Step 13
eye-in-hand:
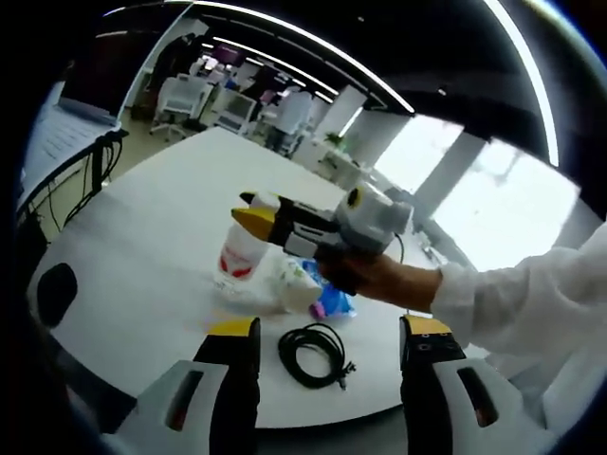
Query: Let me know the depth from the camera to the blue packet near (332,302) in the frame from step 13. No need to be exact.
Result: 38 centimeters
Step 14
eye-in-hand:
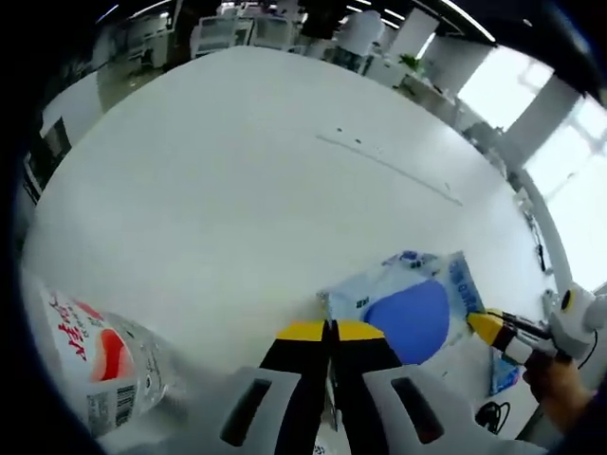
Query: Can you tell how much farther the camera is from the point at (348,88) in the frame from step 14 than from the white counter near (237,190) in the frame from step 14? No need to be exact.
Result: 26 centimeters
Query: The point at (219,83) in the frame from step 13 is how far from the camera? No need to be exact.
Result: 220 centimeters
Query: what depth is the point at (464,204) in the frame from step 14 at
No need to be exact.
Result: 33 centimeters
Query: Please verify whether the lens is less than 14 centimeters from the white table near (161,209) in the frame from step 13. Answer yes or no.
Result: no
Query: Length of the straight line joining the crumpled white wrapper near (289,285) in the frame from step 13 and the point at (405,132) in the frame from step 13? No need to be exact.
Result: 478 centimeters
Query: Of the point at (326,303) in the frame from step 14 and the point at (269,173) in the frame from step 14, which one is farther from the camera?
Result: the point at (269,173) in the frame from step 14
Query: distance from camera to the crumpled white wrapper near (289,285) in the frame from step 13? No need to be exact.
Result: 31 centimeters
